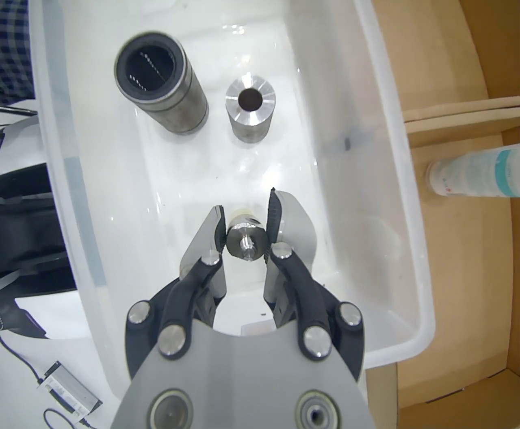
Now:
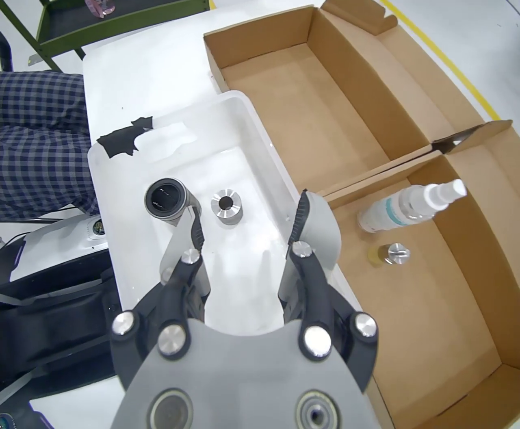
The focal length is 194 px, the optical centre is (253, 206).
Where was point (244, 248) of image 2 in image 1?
[262, 179]
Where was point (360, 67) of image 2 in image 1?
out of view
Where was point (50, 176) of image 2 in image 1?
[17, 47]
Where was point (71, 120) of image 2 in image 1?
out of view
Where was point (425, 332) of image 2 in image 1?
[451, 322]
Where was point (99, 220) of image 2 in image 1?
hidden
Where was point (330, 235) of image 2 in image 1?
moved
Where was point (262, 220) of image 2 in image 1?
[295, 144]
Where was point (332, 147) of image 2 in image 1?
[423, 56]
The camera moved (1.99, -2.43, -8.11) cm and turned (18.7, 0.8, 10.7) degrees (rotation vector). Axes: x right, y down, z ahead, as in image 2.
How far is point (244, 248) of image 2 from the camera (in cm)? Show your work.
In image 1: (262, 179)
Lens distortion: small
Corrected for the turn = (262, 179) rotated by (-18.7, -0.8, -10.7) degrees = (260, 242)
Shift in x = 260 - 244 = 16 px
Pixels from centre = 260 - 253 = 7 px
Depth = (focal length * move right - pixels from centre * move ahead) / shift = (194 * 1.99 - 7 * (-8.11)) / 16 = (386.06 - (-56.77)) / 16 = 442.83 / 16 = 27.7 cm
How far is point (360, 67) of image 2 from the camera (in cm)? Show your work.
In image 1: out of view, so can't triangulate
Depth ~ 28.7 cm
